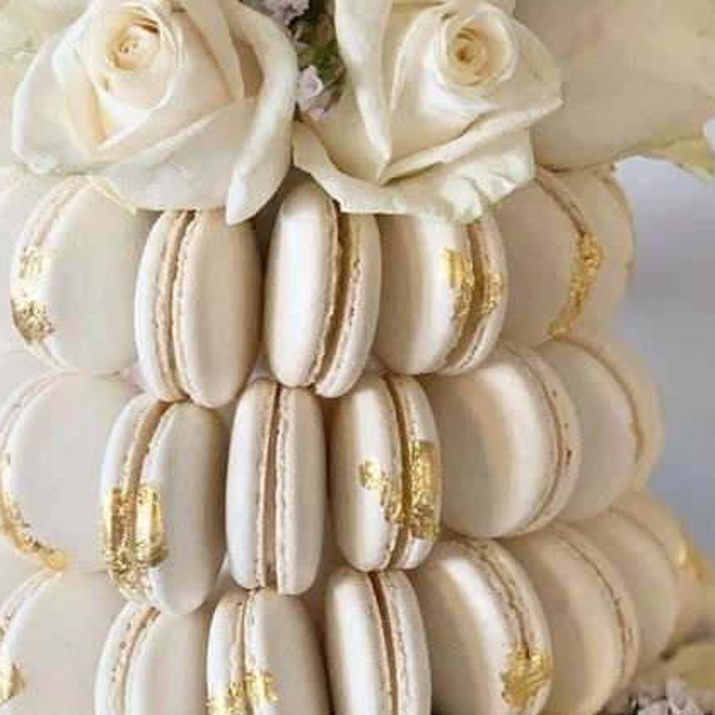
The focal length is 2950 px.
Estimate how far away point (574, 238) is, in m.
0.67
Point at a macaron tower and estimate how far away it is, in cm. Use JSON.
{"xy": [292, 268], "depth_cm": 63.4}
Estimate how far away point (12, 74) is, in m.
0.64
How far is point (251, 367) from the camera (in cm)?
65.4
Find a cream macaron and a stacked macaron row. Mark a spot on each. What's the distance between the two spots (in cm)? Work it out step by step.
Cream macaron: at (164, 502), depth: about 64.3 cm
Stacked macaron row: at (285, 476), depth: about 63.9 cm
Offset across the image: about 2.7 cm
Depth offset = 64.3 - 63.9 = 0.4 cm
Total distance = sqrt(offset across the image^2 + depth offset^2) = sqrt(2.7^2 + 0.4^2) = 2.7 cm
